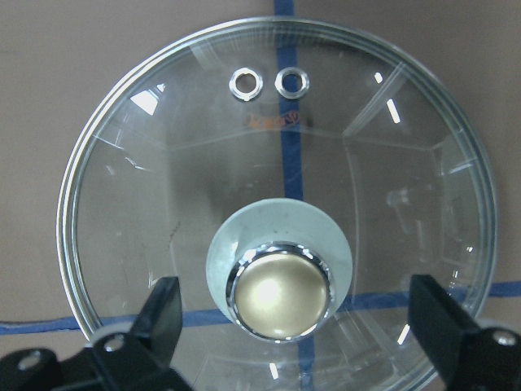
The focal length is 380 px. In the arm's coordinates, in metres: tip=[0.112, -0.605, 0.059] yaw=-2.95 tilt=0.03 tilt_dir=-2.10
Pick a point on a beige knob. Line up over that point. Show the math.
Beige knob: at (281, 289)
Going straight down, the gripper lands at: (294, 286)
Error right in the image: about -0.006 m
Error up in the image: about 0.005 m
Image right, in the arm's axes = (cos(yaw), sin(yaw)) = (cos(-2.95), sin(-2.95)) = (-0.982, -0.190)
Image up, in the arm's axes = (-sin(yaw), cos(yaw)) = (0.190, -0.982)
Move = error right * image right + error up * image up = -0.006 * (-0.982, -0.190) + 0.005 * (0.190, -0.982) = (0.007, -0.004) m
New position = tip + move = (0.112, -0.605) + (0.007, -0.004) = (0.119, -0.609) m
Distance to move = sqrt(0.007^2 + (-0.004)^2) = 0.008 m
Lined up before moving (within 0.02 m)? 0.008 < 0.02, so yes
